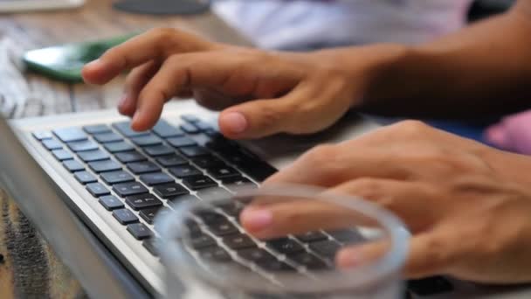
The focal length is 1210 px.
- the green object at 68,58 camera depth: 90.2 centimetres
